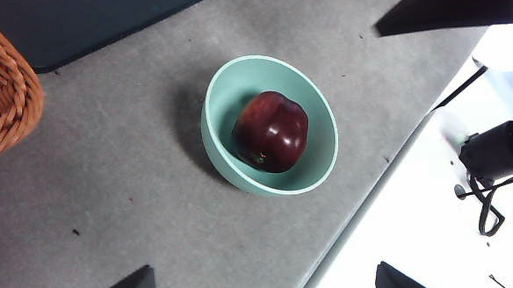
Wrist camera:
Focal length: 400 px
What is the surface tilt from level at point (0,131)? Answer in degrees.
3 deg.
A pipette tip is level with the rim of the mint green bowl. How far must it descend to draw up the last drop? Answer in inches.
2.1 in.
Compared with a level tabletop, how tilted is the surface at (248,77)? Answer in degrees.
67 deg.
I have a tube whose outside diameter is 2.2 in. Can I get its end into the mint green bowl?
Yes.
